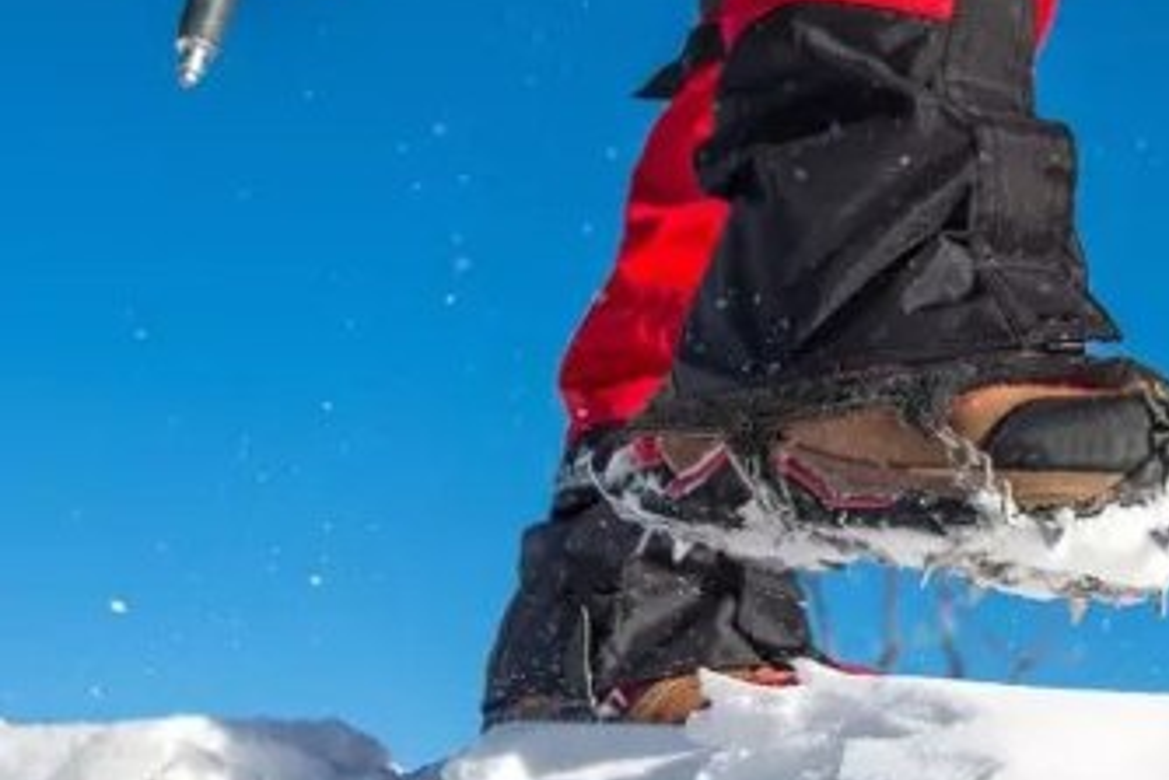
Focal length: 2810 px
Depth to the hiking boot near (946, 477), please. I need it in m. About 1.220 m
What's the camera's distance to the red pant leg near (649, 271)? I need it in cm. About 151.7 cm
